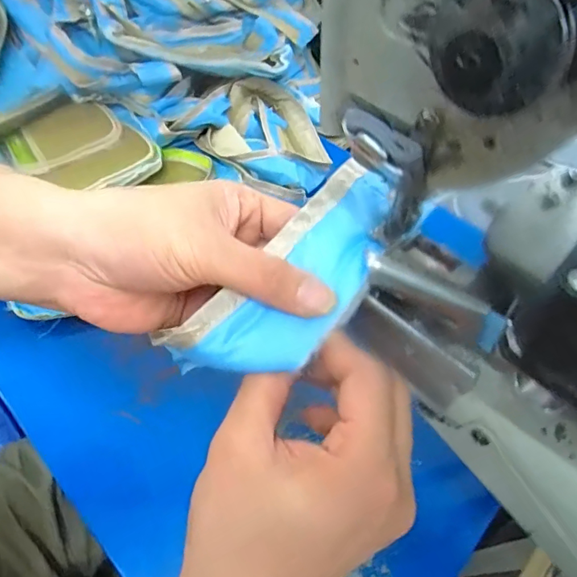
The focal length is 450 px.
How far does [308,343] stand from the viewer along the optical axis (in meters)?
0.206

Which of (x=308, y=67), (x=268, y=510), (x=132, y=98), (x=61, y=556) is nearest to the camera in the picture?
(x=268, y=510)

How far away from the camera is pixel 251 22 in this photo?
0.681m

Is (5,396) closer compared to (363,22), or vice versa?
(363,22)

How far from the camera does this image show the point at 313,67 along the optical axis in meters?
0.780

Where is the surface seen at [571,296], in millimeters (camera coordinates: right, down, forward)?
(72, 2, 115)

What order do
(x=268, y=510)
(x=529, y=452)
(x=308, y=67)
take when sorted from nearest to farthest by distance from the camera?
1. (x=268, y=510)
2. (x=529, y=452)
3. (x=308, y=67)

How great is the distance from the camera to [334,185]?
9.37 inches

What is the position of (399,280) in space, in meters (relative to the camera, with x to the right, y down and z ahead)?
(0.051, -0.004, 0.208)

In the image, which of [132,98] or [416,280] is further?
[132,98]

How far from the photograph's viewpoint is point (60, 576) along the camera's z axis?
0.438 m

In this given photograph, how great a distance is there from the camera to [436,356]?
20.9cm

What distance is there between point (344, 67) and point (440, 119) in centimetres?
3.8

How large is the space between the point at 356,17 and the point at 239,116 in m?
0.531

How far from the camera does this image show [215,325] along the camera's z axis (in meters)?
0.206

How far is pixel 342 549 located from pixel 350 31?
18.1 centimetres

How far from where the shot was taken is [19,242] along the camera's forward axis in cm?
19.6

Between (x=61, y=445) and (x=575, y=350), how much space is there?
473 mm

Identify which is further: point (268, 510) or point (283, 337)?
point (283, 337)

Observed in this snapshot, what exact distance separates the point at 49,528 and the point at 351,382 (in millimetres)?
405

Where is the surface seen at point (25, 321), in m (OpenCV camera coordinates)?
(-0.287, 0.036, 0.495)

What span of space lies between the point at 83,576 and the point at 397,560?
0.320 metres

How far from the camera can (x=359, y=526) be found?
17.0 cm
